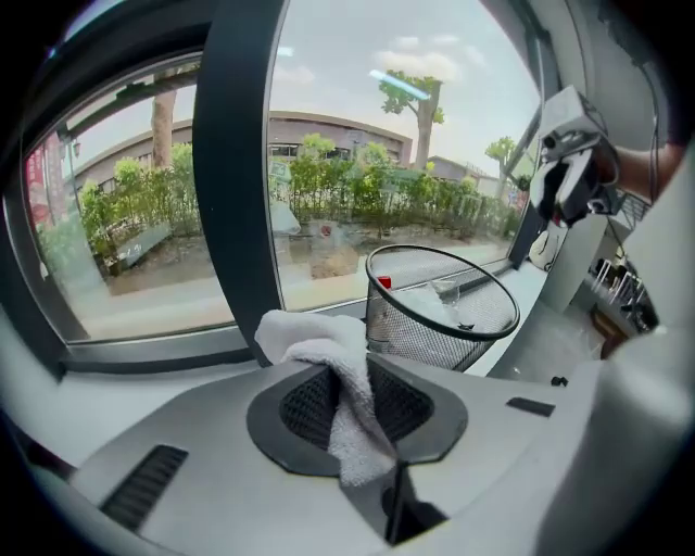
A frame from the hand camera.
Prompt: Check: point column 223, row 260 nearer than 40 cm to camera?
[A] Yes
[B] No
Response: A

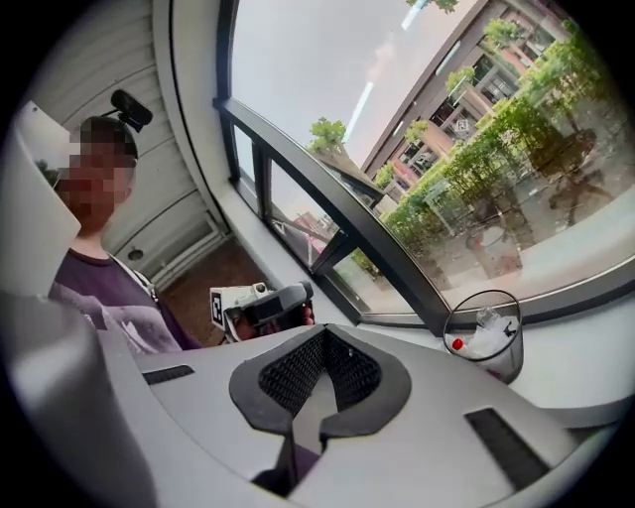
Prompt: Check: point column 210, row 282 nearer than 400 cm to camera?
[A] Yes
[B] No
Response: A

